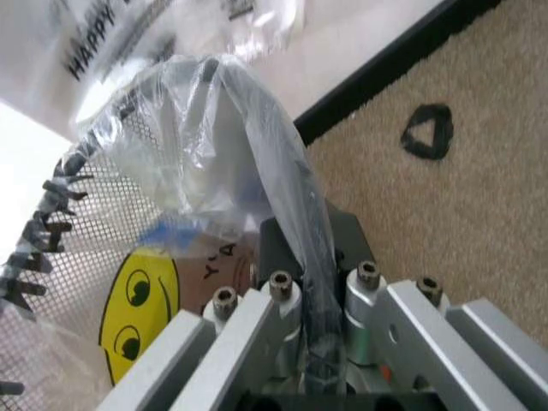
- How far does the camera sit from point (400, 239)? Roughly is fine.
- approx. 35cm
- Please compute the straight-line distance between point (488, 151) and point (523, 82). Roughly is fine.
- approx. 7cm
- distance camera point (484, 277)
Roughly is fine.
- approx. 29cm
